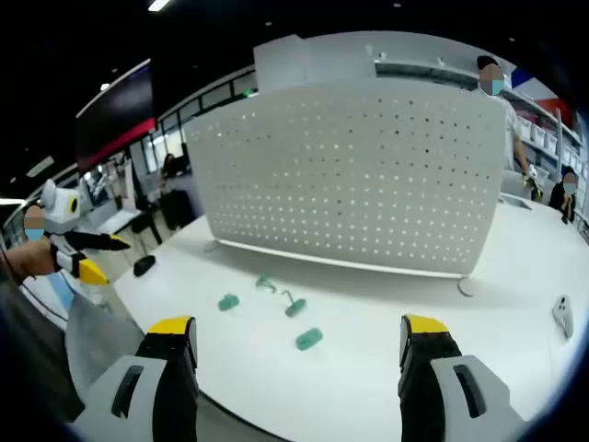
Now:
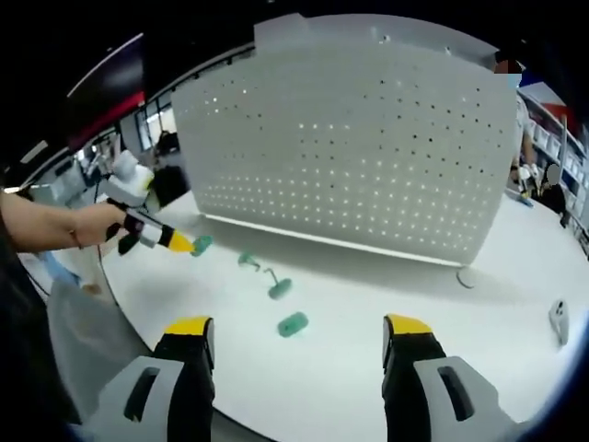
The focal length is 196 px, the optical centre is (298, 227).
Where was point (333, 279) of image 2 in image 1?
[346, 293]
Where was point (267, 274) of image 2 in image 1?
[283, 296]
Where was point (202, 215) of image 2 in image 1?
[217, 241]
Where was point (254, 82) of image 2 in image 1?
[258, 109]
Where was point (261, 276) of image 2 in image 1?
[278, 297]
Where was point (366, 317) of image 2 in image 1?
[378, 329]
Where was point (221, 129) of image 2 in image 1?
[230, 155]
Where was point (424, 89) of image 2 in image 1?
[418, 104]
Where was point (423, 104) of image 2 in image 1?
[418, 118]
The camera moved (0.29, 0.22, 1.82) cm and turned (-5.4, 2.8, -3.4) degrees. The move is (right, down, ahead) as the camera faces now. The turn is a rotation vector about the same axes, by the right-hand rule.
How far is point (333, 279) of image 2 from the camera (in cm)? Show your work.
In image 1: (346, 293)
Lens distortion: small
With the camera's turn undone = (346, 293) rotated by (5.4, -2.8, 3.4) degrees = (332, 275)
Parallax in y = 275 - 279 = -4 px, too small to triangulate
Estimated depth ~ 32.5 cm
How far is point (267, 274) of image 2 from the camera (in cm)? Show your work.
In image 1: (283, 296)
Lens distortion: small
With the camera's turn undone = (283, 296) rotated by (5.4, -2.8, 3.4) degrees = (270, 275)
Parallax in x = 270 - 267 = 3 px, too small to triangulate
Estimated depth ~ 34.4 cm
